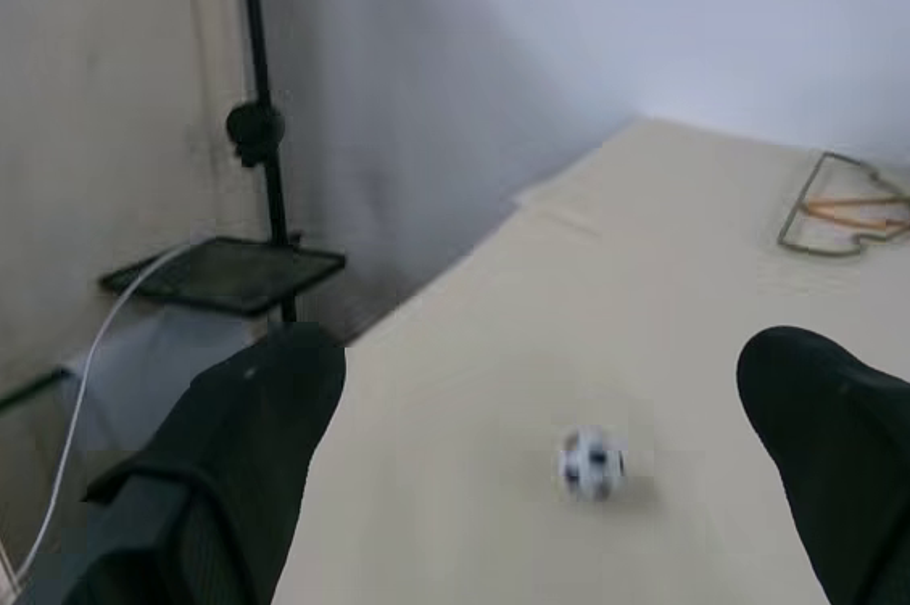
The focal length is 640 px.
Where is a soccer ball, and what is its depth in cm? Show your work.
Pixel: (590, 459)
Opposite edges: (559, 464), (624, 464)
Span in pixels = 624 − 559 = 65 px
Physical span ≈ 2.1 cm
Depth = focal length × physical span ÷ span in pixels = 640 × 2.1 ÷ 65 = 20.7 cm
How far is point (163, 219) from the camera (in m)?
0.729
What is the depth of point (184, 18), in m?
0.641
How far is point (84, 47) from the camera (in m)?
0.547
